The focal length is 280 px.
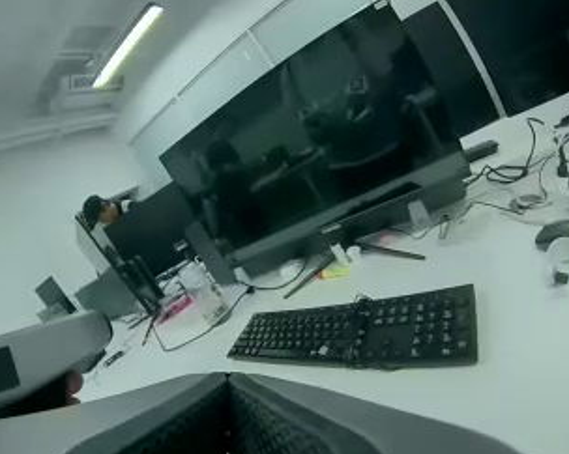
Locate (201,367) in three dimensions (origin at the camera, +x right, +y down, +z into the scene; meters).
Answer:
(-0.178, 0.318, 0.576)

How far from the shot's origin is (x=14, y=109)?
2424 millimetres

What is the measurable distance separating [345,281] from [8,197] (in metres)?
3.65

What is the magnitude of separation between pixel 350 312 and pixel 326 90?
0.41 meters

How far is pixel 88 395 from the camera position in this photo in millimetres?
671

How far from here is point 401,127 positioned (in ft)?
1.71

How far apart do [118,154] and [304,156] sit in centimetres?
415.5

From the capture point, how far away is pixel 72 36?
2.26 metres

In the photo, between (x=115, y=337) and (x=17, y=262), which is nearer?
(x=115, y=337)

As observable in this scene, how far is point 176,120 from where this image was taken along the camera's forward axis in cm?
336.4

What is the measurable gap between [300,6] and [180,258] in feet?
9.01

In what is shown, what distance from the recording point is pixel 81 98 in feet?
9.31

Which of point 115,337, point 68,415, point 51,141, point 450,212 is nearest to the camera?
point 68,415

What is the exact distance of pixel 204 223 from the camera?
73.1 centimetres

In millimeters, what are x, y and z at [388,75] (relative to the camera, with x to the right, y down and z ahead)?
(198, -275, 485)

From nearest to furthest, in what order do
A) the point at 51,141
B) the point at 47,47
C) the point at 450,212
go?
the point at 450,212
the point at 47,47
the point at 51,141

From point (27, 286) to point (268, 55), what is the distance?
365.0 centimetres

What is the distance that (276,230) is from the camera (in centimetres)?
68.5

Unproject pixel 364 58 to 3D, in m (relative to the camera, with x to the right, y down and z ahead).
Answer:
(0.155, -0.307, 0.482)

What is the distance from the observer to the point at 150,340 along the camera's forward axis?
0.85 m

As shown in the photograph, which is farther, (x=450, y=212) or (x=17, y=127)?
(x=17, y=127)

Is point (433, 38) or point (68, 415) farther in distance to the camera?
point (433, 38)

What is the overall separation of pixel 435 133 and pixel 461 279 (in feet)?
0.87
